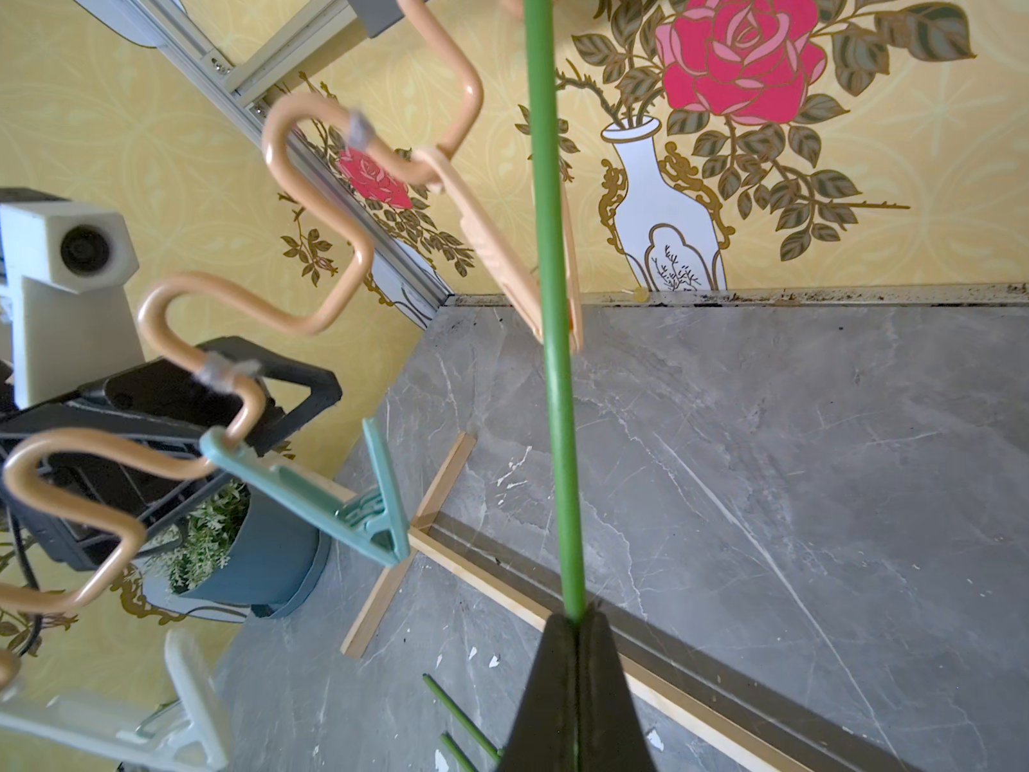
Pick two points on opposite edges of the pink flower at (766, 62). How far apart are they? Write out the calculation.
True size ≈ 12.9 cm
Edges: (662, 62), (826, 62)
Size in the image = 826 − 662 = 164 px
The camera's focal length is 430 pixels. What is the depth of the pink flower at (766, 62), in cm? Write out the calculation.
Distance = focal length × true size / size in the image = 430 × 12.9 / 164 = 33.8 cm
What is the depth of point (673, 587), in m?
0.39
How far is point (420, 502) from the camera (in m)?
0.59
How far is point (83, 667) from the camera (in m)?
0.57
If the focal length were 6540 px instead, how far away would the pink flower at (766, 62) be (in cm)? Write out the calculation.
Distance = focal length × true size / size in the image = 6540 × 12.9 / 164 = 514.4 cm
